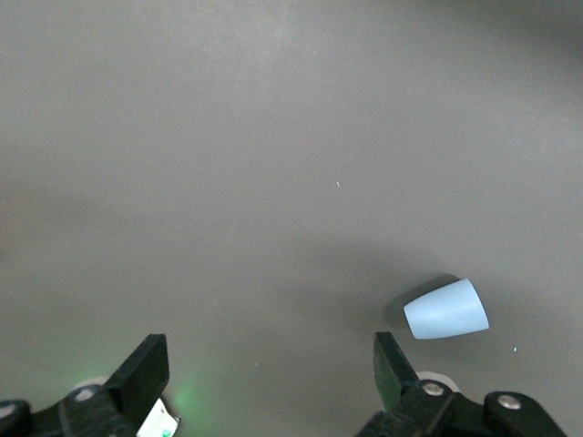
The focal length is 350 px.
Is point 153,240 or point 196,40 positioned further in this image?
point 153,240

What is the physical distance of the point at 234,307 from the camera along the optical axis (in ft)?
1.968

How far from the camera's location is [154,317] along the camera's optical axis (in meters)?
0.615

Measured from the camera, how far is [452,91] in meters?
0.493

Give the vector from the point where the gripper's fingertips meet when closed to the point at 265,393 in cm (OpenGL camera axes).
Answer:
(-4.2, -24.9, -47.5)

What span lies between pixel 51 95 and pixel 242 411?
2.042 ft

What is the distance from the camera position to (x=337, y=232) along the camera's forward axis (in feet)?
1.824

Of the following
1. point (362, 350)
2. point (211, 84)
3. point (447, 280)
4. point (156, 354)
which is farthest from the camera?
point (362, 350)

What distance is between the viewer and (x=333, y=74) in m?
0.498

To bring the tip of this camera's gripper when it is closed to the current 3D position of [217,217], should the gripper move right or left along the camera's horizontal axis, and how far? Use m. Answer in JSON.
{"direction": "left", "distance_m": 0.112}

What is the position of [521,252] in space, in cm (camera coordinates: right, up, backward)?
(35.3, -4.7, -54.5)

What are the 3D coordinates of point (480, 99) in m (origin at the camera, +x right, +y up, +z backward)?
(0.262, 0.173, -0.493)

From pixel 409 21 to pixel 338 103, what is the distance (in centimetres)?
14.1

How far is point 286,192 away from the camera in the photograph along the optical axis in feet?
1.788

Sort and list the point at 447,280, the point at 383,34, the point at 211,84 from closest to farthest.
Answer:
the point at 383,34 < the point at 211,84 < the point at 447,280

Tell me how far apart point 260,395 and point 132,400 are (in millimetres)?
581

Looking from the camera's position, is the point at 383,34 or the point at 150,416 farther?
the point at 150,416

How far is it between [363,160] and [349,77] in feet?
0.389

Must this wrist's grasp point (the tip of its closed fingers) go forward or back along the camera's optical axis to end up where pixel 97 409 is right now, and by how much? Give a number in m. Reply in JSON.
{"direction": "back", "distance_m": 0.066}

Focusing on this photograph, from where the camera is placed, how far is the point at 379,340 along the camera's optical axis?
143 millimetres

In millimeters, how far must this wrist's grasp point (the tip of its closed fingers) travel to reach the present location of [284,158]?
401

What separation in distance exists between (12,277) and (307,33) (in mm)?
639

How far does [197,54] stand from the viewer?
503 mm

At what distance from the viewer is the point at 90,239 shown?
1.923ft

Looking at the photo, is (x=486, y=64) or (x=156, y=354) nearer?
(x=156, y=354)

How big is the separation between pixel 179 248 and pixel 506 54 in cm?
56.0

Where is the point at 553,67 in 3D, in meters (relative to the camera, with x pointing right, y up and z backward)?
(0.353, 0.211, -0.477)
